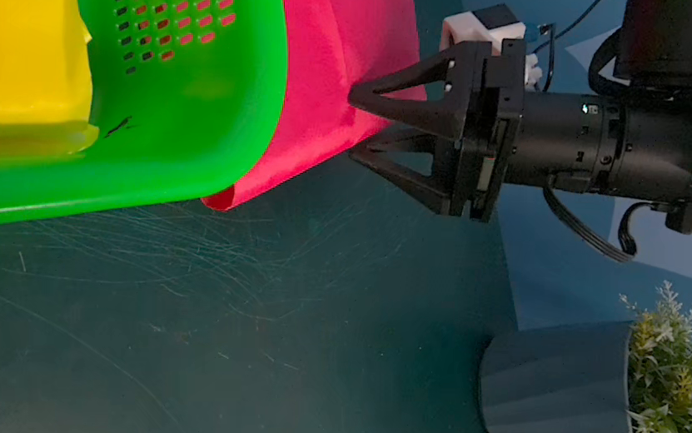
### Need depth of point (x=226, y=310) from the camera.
32.1 cm

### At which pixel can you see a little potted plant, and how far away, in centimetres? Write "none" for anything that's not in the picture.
(x=568, y=400), 51.7 cm

